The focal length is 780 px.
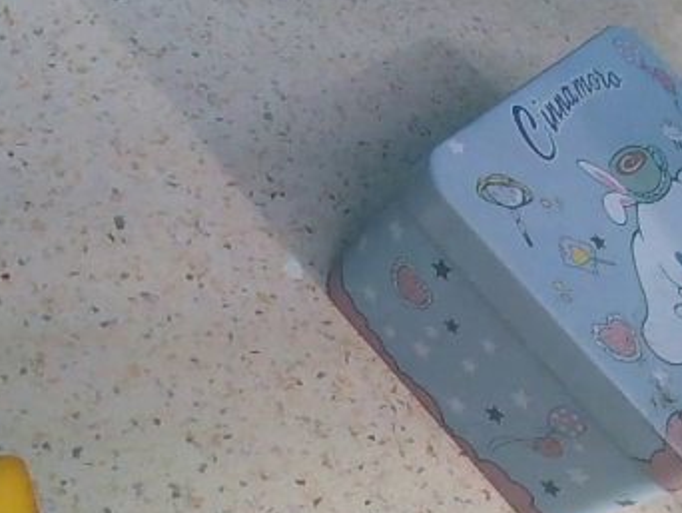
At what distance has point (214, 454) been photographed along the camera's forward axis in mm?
235

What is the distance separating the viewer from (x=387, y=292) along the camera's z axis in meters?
0.26

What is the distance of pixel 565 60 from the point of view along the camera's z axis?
0.975ft

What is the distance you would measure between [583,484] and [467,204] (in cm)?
9.6

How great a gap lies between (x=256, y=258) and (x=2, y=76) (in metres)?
0.11

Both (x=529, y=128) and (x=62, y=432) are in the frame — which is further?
(x=529, y=128)

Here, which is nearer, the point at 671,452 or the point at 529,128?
the point at 671,452

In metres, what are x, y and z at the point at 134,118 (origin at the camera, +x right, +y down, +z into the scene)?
(-0.076, -0.051, 0.285)

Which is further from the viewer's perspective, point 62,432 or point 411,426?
point 411,426

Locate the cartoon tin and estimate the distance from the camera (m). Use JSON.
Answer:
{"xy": [611, 278], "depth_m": 0.242}

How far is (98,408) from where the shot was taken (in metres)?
0.23

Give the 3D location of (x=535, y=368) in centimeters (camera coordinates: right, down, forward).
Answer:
(5.9, 3.3, 23.5)

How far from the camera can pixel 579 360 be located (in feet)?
0.73

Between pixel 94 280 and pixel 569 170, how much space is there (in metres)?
0.16

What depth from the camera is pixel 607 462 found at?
0.23 metres

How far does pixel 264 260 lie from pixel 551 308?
0.10 m

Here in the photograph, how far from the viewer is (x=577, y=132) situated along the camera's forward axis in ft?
0.90

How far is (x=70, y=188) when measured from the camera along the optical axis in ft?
0.85
